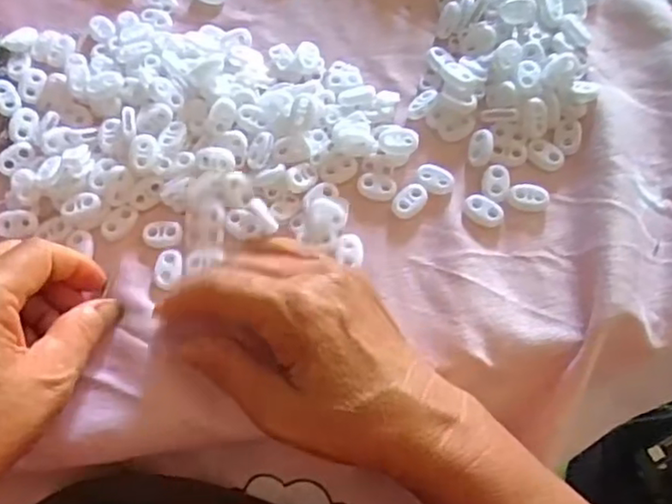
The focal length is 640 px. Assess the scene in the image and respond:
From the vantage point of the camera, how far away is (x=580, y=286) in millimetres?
336

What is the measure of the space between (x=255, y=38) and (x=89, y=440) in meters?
0.25

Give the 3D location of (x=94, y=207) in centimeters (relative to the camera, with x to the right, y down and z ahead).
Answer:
(-13.4, -2.5, 35.6)

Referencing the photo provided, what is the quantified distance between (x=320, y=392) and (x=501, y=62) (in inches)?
8.71

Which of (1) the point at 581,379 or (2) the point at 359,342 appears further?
(1) the point at 581,379

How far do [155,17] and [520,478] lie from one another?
340mm

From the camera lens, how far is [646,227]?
34.4 cm

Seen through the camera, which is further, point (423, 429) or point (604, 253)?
point (604, 253)

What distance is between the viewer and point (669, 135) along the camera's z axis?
0.37 m

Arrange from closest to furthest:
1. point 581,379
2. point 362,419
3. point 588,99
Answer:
point 362,419
point 581,379
point 588,99

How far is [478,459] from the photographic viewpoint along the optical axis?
0.885ft

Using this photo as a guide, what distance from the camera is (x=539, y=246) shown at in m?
0.35

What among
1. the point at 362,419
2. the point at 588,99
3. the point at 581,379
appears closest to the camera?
the point at 362,419

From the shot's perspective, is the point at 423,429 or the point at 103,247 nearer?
the point at 423,429

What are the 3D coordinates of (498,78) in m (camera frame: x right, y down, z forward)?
(0.094, -0.100, 0.372)

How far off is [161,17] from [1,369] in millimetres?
243

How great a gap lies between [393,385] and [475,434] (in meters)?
0.04

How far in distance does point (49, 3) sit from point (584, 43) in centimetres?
33.8

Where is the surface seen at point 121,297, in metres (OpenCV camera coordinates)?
(-0.114, 0.024, 0.343)

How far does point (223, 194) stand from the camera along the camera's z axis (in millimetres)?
356

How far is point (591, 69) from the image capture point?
1.252ft

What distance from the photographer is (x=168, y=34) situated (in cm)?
39.3

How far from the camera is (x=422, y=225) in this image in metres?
0.36
